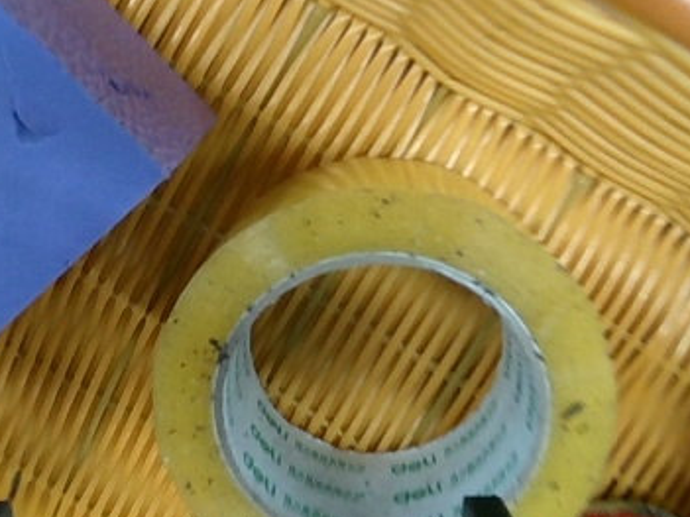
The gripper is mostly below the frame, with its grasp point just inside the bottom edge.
Q1. Relative to my gripper, is the purple cube on the left or the right?
A1. left

Q2. How far up or down in the gripper frame must the TCP shift to be aligned with the purple cube?
A2. 83 mm up

